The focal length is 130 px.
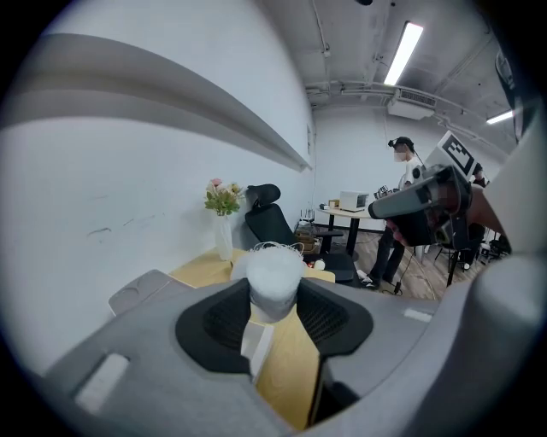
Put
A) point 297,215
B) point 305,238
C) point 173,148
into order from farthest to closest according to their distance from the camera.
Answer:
point 297,215 > point 305,238 > point 173,148

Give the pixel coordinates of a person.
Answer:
(409, 167)

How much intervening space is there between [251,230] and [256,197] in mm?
375

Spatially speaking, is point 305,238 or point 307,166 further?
point 307,166

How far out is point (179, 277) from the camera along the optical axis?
16.60 inches

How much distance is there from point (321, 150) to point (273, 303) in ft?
11.69

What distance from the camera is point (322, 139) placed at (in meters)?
2.89

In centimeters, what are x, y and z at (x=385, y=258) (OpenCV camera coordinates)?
(124.5, 48.0, 113.0)

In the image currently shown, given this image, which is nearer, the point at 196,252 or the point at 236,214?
the point at 196,252

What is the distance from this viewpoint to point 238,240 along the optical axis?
890mm

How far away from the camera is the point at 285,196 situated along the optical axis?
1.78 meters

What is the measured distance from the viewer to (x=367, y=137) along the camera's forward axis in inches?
96.28

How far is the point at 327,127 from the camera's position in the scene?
109.25 inches

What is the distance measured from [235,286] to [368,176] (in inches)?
141.57

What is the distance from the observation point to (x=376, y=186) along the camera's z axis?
2.59 m

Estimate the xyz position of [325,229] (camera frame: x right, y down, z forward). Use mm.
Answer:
(1328, 357, 3149)

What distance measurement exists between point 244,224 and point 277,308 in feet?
2.86

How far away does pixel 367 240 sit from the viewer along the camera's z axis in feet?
8.03
